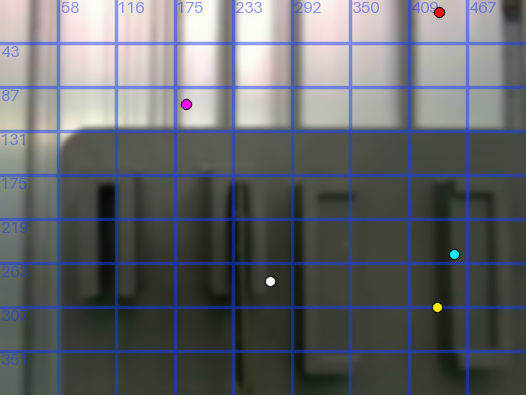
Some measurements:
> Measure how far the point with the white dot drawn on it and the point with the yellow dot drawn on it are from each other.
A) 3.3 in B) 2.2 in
B)
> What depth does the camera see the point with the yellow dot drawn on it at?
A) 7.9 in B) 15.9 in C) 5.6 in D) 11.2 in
A)
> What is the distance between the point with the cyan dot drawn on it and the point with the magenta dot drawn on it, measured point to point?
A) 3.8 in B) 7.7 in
A)
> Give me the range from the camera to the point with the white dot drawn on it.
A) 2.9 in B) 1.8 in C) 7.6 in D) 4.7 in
C)
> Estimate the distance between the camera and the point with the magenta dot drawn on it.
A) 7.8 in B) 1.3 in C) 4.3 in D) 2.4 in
A)
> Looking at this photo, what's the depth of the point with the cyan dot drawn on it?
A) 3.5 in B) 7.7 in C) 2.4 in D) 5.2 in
B)
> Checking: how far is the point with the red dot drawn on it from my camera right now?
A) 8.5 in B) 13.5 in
A)
